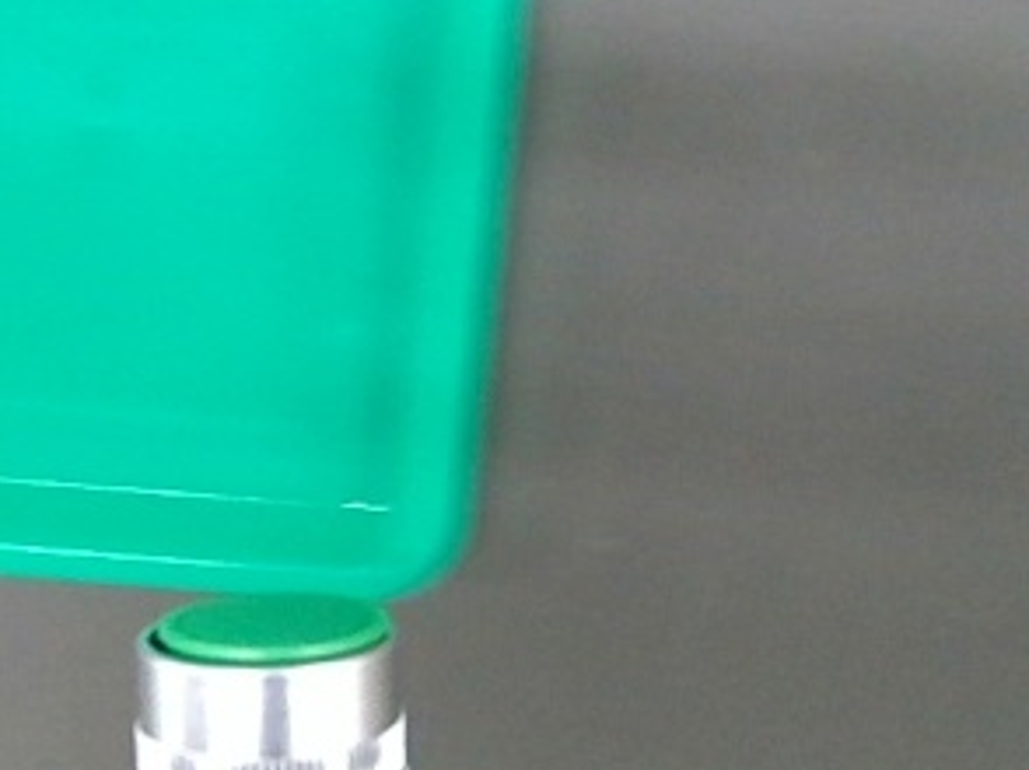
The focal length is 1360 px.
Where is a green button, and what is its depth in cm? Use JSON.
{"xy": [267, 631], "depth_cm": 14.1}
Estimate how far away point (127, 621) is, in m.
0.54
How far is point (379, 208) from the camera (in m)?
0.45
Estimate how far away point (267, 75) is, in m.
0.44
